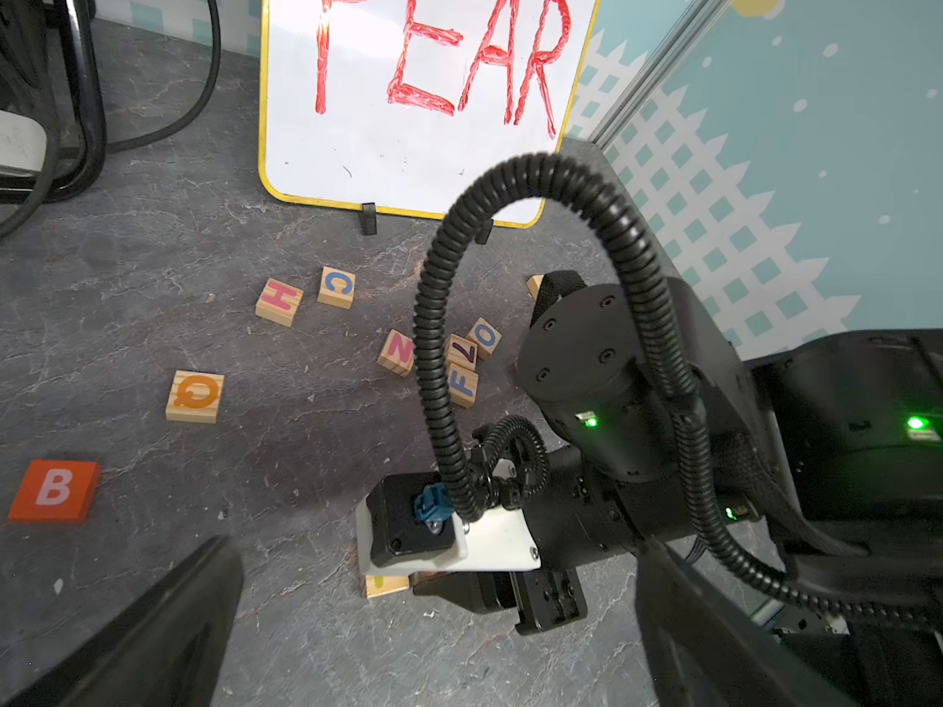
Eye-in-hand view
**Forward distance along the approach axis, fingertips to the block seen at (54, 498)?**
0.098 metres from the fingertips.

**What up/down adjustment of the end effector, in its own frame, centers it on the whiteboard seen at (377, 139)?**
Shift 0.065 metres up.

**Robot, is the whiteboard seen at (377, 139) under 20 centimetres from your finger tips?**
No

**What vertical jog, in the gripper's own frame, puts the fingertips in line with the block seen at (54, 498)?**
The gripper should go 0.088 metres down.

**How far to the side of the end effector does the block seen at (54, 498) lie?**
Estimate: 0.207 metres left.

